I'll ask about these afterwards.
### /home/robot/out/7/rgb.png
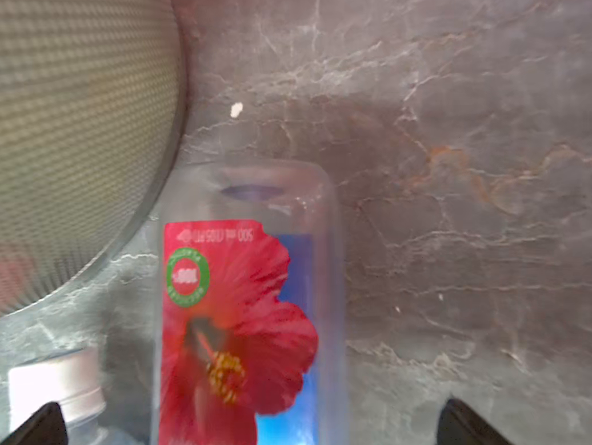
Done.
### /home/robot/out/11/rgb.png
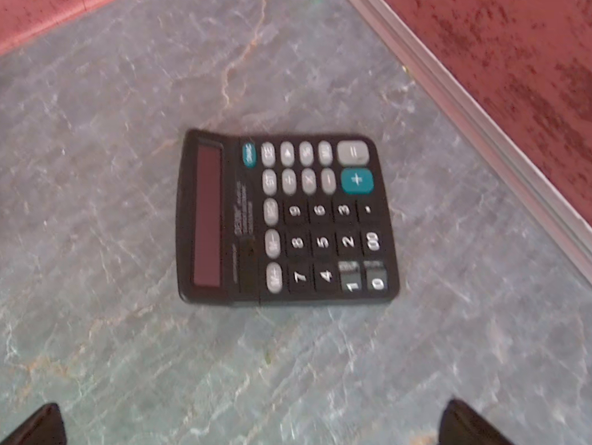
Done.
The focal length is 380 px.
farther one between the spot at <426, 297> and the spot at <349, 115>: the spot at <349, 115>
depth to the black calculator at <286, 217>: 266 mm
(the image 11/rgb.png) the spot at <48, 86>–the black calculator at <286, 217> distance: 267 mm
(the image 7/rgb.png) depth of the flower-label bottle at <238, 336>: 108 mm
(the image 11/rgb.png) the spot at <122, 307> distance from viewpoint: 267 mm
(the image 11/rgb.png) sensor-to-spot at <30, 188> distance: 299 mm
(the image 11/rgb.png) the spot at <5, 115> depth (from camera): 324 mm
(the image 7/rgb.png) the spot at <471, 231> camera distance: 176 mm
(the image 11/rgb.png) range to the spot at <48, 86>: 336 mm
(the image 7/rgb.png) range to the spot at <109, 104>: 116 mm
